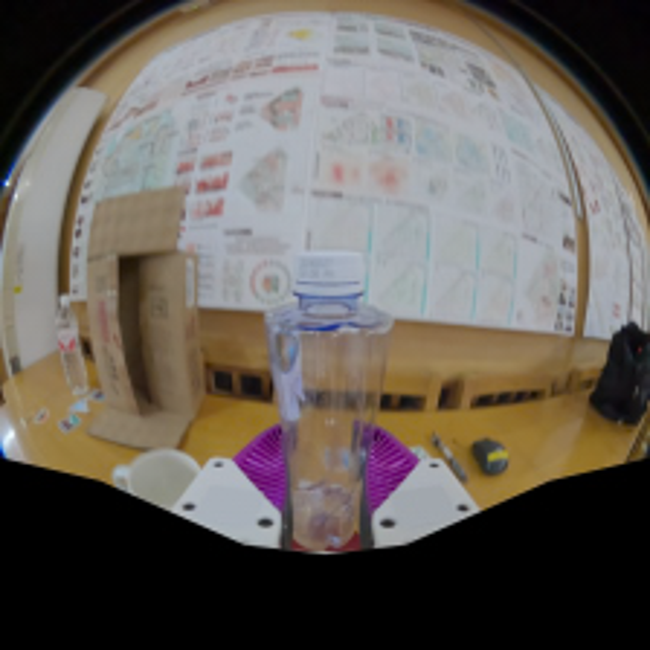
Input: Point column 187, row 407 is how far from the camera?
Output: 39.3 centimeters
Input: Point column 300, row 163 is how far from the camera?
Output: 44.2 centimeters
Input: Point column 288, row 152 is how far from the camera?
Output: 43.7 centimeters
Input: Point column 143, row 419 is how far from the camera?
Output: 35.3 centimeters
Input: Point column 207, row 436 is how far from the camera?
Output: 36.9 centimeters
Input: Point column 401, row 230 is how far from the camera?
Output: 46.7 centimeters
